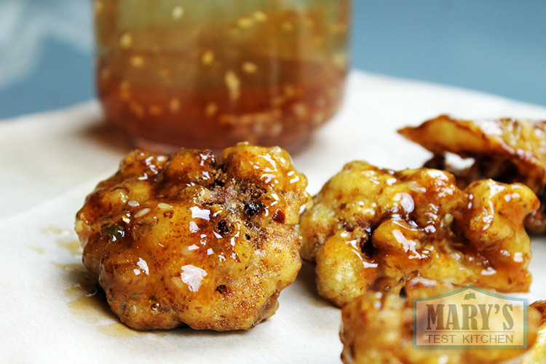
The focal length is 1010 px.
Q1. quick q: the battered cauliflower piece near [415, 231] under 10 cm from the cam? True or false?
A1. false

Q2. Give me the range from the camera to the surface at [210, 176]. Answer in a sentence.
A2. Its depth is about 21.9 cm.

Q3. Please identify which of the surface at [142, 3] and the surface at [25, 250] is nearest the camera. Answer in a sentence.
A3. The nearer one is the surface at [25, 250].

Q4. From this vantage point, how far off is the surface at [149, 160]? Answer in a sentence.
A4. Its depth is about 22.9 cm.

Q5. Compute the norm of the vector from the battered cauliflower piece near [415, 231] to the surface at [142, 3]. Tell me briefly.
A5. roughly 12.1 cm

